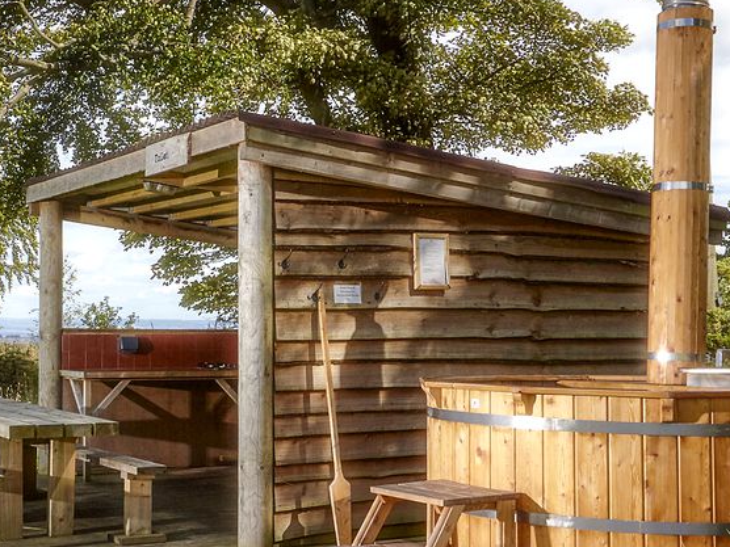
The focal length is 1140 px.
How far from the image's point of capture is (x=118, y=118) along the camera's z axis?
54.8 ft

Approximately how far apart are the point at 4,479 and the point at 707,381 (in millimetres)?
3803

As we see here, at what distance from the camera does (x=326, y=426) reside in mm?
7053

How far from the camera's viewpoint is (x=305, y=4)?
1569cm

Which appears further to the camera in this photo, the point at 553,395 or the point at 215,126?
the point at 215,126

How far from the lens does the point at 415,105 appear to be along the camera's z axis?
1506 cm

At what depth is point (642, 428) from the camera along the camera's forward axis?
15.7ft

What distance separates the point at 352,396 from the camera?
23.4ft

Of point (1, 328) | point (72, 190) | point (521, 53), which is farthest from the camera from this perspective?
point (1, 328)

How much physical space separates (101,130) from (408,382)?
10844 mm

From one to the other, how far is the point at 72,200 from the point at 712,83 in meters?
5.76

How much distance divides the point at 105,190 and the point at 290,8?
8.38 m

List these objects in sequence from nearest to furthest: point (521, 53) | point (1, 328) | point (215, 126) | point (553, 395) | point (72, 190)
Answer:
point (553, 395) → point (215, 126) → point (72, 190) → point (521, 53) → point (1, 328)

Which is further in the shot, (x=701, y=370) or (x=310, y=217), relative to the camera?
(x=310, y=217)

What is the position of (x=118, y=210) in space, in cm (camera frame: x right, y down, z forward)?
(-221, -56, 1006)

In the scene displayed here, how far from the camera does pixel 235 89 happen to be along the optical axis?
13355 mm

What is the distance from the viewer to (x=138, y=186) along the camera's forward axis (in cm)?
869

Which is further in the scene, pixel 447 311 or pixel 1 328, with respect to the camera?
pixel 1 328

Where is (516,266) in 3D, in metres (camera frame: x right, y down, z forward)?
(0.97, -0.04, 7.72)

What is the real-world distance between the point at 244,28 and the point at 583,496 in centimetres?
989

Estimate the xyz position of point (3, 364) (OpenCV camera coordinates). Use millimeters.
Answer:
(-5939, 1499, 18210)

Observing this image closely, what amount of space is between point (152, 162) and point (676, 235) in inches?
132

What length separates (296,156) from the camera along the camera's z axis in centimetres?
674
